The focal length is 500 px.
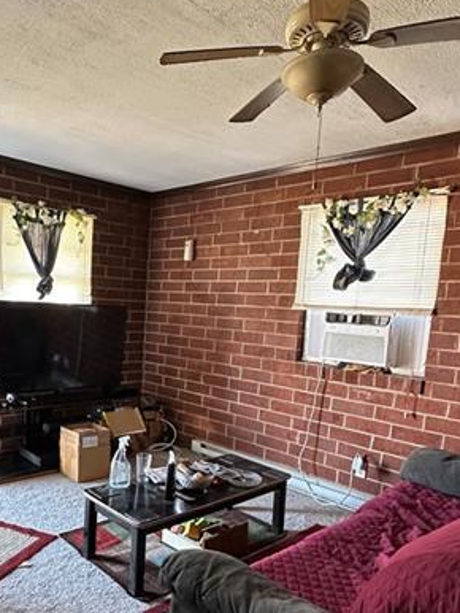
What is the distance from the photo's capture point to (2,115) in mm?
2818

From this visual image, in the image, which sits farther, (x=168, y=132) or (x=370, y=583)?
(x=168, y=132)

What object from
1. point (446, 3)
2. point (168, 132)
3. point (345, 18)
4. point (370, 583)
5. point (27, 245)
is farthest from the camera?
point (27, 245)

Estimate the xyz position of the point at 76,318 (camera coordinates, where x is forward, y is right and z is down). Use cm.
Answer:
(392, -127, 11)

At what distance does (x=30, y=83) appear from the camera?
94.9 inches

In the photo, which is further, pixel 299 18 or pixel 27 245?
pixel 27 245

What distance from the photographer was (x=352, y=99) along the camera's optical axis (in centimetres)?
265

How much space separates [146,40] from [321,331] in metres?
2.30

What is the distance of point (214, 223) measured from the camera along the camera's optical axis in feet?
14.3

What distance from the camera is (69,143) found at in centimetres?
334

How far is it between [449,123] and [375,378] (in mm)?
1535

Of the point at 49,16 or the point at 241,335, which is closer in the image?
the point at 49,16

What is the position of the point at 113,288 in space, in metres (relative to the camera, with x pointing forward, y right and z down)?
(4.54, -1.11, -0.15)

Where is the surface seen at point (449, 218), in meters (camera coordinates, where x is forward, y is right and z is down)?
(3.25, 1.23, -0.48)

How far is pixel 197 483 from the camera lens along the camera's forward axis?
247cm

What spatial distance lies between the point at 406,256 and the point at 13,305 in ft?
8.80

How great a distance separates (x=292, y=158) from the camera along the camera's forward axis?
3.76 metres

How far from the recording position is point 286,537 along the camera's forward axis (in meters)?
2.75

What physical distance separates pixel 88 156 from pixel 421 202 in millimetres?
2244

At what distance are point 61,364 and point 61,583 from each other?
1.96 metres

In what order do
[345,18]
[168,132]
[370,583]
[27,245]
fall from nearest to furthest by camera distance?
1. [370,583]
2. [345,18]
3. [168,132]
4. [27,245]

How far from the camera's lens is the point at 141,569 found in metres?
2.12

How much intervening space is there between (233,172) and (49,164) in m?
1.45
